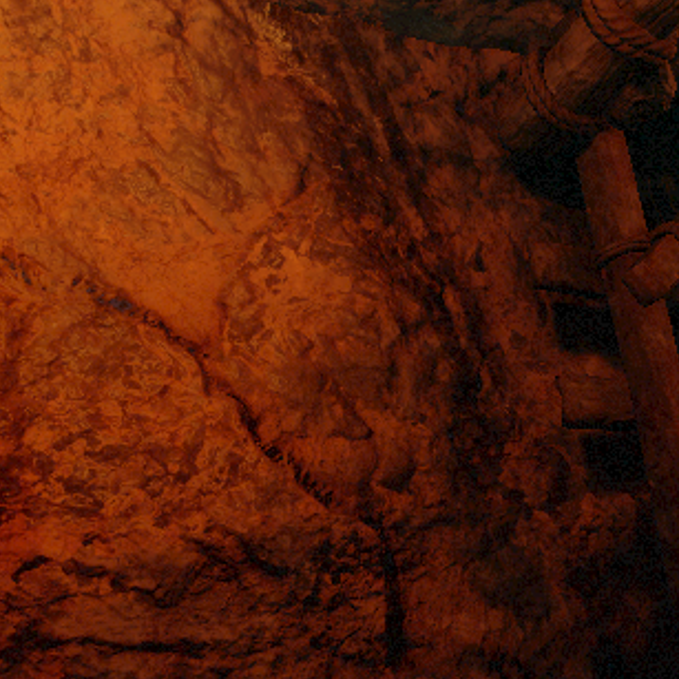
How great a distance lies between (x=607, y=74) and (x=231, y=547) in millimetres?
2721

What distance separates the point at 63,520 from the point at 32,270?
1.04 m

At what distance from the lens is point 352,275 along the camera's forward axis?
346 centimetres

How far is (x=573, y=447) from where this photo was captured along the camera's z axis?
3.54m

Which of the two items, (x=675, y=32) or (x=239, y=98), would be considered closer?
(x=675, y=32)

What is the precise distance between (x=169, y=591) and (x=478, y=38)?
3500 mm

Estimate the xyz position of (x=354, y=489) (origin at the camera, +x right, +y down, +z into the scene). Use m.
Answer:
(0.07, 0.65, 2.93)

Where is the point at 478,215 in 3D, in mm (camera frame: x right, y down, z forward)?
(791, -674, 4031)

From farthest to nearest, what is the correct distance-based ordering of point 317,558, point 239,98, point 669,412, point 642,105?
point 239,98 → point 642,105 → point 669,412 → point 317,558

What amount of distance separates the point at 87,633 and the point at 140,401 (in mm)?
883

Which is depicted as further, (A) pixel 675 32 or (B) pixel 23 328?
(A) pixel 675 32

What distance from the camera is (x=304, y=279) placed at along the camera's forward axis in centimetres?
333

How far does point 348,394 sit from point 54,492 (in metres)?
1.24

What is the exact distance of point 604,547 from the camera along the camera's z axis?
3.38 meters

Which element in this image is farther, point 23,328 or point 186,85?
point 186,85

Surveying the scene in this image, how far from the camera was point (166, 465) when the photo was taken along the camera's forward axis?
8.95 feet

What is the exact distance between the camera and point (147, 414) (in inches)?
111

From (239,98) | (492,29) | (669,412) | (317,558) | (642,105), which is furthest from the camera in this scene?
(492,29)

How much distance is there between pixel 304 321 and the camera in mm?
3215

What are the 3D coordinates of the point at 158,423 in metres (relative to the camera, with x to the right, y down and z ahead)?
(-0.70, 0.34, 2.80)

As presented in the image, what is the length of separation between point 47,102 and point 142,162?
461 millimetres

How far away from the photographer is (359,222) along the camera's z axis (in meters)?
3.66

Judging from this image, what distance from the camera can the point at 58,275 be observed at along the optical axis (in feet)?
9.96
